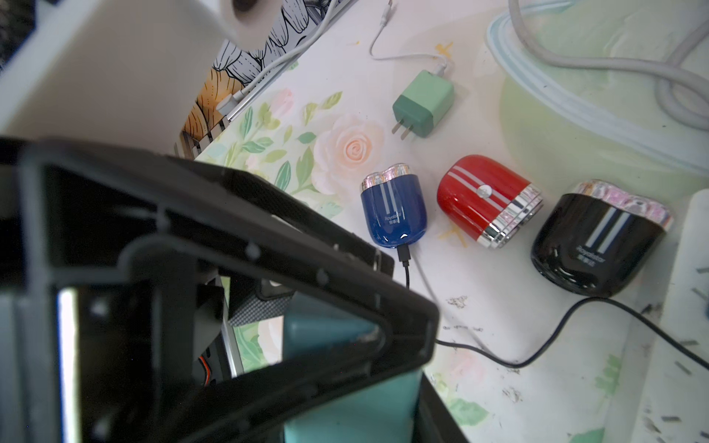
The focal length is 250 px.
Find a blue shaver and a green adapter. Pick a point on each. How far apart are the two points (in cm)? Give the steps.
Blue shaver: pixel (393, 214), depth ≈ 21.7 cm
Green adapter: pixel (421, 103), depth ≈ 23.5 cm
Difference across the image ≈ 10.4 cm
Depth difference = 23.5 - 21.7 = 1.8 cm
Straight-line distance = √(difference across the image² + depth difference²) = √(10.4² + 1.8²) = 10.6 cm
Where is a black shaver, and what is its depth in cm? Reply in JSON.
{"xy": [598, 245], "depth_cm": 15.8}
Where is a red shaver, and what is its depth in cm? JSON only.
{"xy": [483, 199], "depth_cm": 19.1}
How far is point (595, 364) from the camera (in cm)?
17.1
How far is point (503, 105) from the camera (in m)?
0.229
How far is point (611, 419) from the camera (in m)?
0.163
